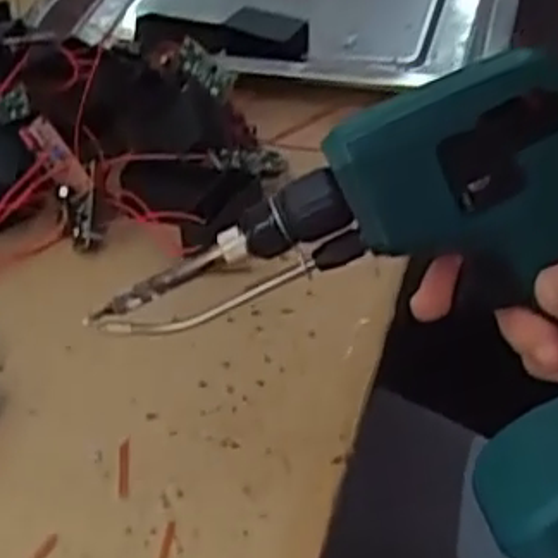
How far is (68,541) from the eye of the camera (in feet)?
1.227

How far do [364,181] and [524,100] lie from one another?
0.186 ft

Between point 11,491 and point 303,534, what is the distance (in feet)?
0.406

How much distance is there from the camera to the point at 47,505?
1.259ft

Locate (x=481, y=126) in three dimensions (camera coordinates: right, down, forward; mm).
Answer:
(65, -49, 320)

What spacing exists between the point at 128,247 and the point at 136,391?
3.93 inches

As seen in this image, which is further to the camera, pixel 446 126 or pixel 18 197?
pixel 18 197

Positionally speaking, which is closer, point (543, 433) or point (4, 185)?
point (543, 433)

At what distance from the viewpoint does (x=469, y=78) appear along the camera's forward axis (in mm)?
322

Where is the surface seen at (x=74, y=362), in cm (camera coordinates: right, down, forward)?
(-9.5, 3.9, 44.2)

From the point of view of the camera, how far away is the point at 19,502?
1.269ft

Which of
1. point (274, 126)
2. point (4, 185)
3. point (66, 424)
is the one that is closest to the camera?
point (66, 424)

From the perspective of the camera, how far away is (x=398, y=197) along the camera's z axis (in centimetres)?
32.4

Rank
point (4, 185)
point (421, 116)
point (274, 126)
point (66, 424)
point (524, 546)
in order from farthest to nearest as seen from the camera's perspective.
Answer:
point (274, 126)
point (4, 185)
point (66, 424)
point (524, 546)
point (421, 116)

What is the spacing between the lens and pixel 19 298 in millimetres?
477

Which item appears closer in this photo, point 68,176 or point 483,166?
point 483,166

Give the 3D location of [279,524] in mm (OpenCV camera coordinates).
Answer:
(0, 96, 375)

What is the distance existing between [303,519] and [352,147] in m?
0.150

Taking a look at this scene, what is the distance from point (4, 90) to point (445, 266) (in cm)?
27.7

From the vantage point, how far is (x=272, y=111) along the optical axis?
1.838 ft

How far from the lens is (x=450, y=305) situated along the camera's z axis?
35.4 cm

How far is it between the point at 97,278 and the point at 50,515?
0.142m

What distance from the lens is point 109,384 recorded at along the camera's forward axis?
1.393ft
